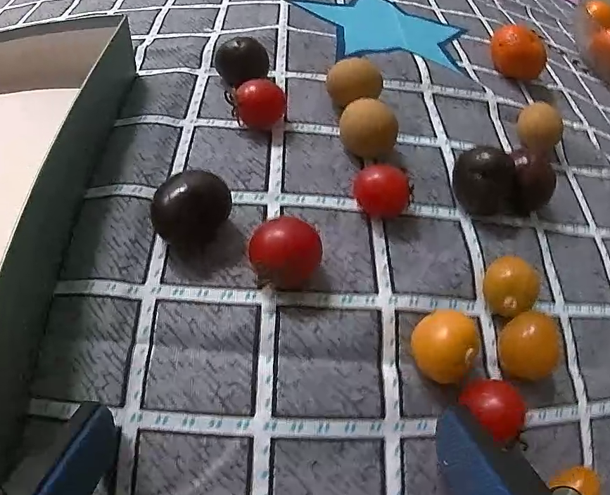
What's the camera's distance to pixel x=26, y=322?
approximately 4 inches
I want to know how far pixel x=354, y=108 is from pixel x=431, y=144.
approximately 2 inches
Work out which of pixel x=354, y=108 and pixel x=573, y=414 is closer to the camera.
pixel x=573, y=414
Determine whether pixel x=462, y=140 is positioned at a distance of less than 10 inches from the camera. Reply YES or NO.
YES
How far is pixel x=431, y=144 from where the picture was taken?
approximately 8 inches
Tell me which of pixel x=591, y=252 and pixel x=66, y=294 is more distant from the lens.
pixel x=591, y=252
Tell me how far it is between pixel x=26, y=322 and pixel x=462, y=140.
approximately 8 inches
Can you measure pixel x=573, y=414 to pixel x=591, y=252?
approximately 3 inches
